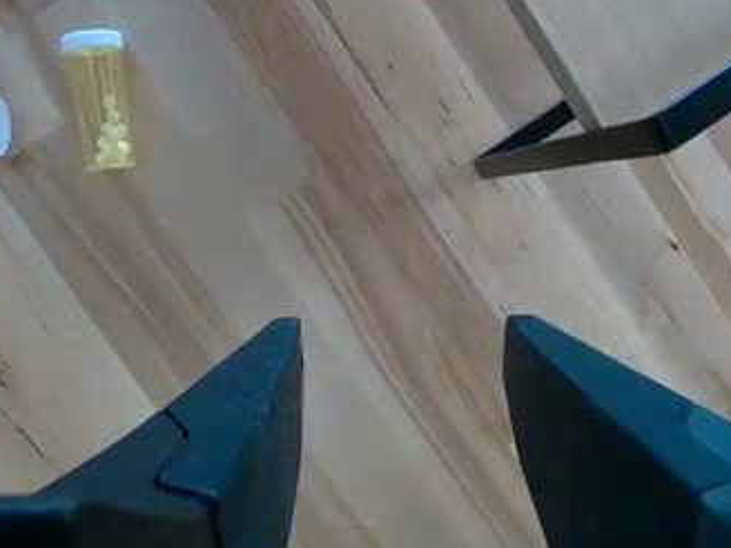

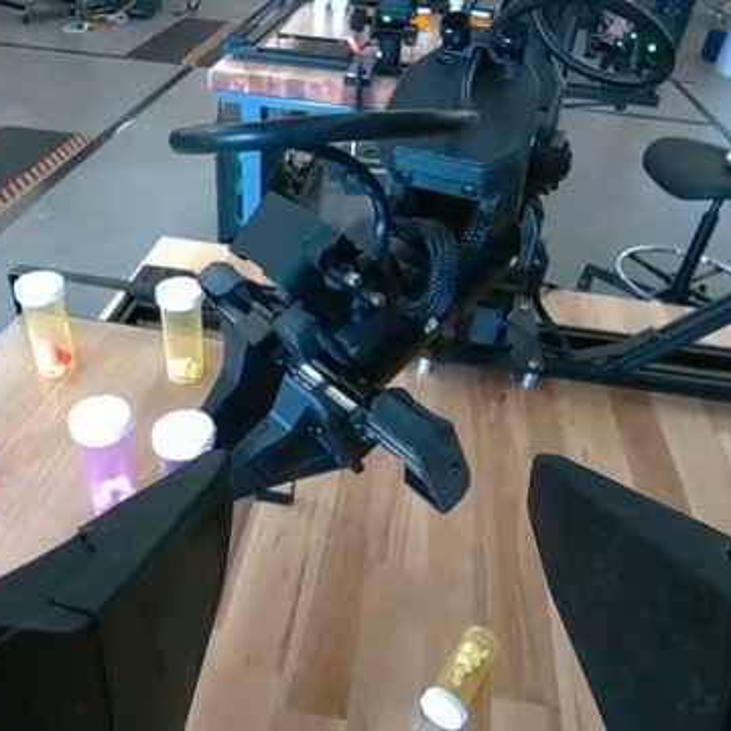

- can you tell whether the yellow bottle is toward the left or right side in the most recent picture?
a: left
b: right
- a
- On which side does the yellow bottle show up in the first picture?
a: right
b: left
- b
